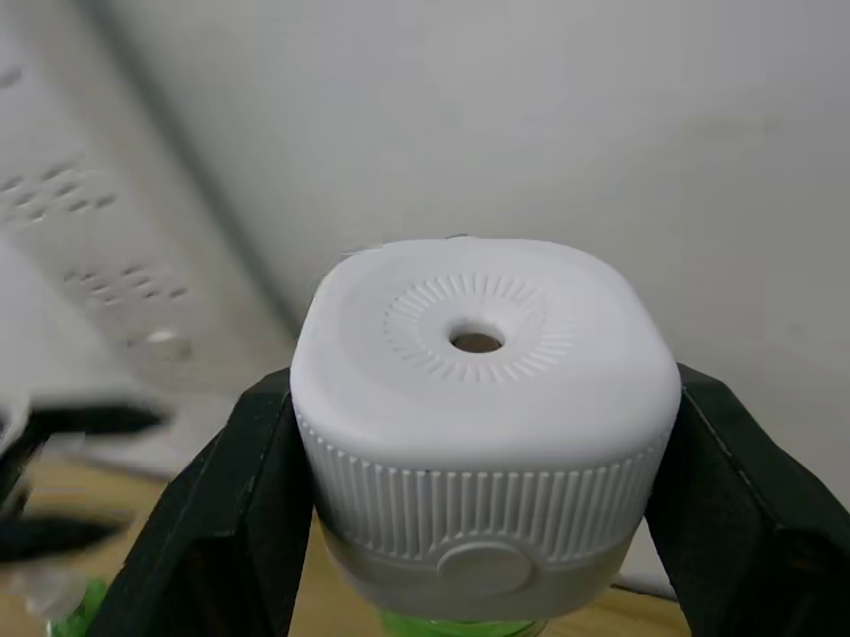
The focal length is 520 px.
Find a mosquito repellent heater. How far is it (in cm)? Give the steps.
Location: (485, 384)
Edge pixels: (300, 429), (670, 429)
Apparent size = 670 - 300 = 370 px
True size ~ 4.8 cm
Distance = focal length * true size / apparent size = 520 * 4.8 / 370 = 6.7 cm
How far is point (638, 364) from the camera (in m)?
0.071
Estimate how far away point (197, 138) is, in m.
0.181
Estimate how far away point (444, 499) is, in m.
0.063
